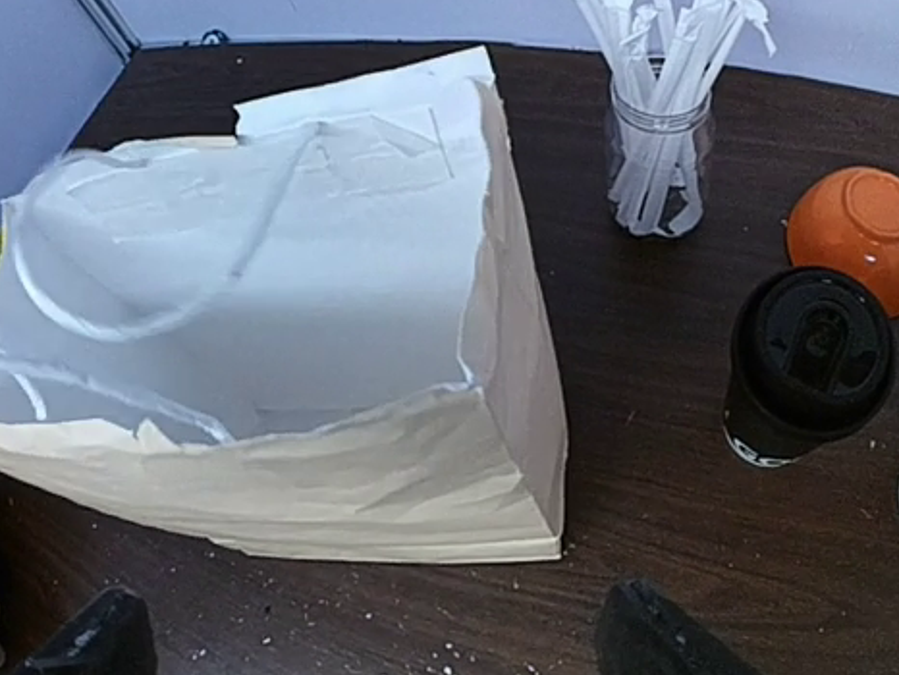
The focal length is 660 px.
Input: Against the paper bag at column 274, row 340, is the black plastic lid positioned right or left in this shot?
Output: right
Input: Compared with the paper bag at column 274, row 340, is the orange bowl at column 859, row 224 on the right or the left in the picture?
Output: right
Input: On screen, must the orange bowl at column 859, row 224 move down or up to reach the black plastic lid?
Output: down
